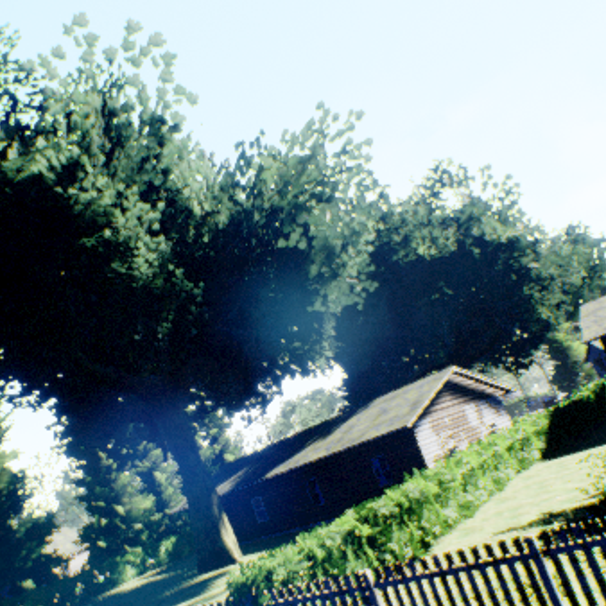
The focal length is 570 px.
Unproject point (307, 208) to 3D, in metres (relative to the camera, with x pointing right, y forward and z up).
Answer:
(0.05, 22.88, 3.47)

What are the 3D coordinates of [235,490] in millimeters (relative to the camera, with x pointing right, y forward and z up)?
(-4283, 34490, -11816)

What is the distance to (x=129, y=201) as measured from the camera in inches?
902

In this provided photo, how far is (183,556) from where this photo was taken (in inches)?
1721

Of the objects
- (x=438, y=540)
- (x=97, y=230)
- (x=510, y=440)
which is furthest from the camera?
(x=510, y=440)

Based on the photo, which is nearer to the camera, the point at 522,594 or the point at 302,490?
the point at 522,594

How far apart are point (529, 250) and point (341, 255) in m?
24.9

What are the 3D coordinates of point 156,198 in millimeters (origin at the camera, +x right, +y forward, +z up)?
(-6808, 26641, 4665)

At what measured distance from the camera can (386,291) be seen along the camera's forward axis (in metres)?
42.2

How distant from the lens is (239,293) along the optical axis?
2791 centimetres

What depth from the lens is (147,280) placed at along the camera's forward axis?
2184cm

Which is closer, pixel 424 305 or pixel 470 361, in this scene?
pixel 424 305

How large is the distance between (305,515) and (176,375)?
12.0 m

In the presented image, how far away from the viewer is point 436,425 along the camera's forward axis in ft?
96.8

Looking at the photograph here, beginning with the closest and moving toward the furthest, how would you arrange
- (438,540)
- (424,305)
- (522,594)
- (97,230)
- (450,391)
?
(522,594), (438,540), (97,230), (450,391), (424,305)

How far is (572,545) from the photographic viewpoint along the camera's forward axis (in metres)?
7.13

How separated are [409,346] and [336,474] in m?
18.6

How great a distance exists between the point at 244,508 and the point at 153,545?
11.1 meters

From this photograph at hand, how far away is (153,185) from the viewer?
85.4 ft

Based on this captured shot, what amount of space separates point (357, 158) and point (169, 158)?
9.43m

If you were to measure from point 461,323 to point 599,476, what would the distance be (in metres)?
33.7

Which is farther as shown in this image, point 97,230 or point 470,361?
point 470,361

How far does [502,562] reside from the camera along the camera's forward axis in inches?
296
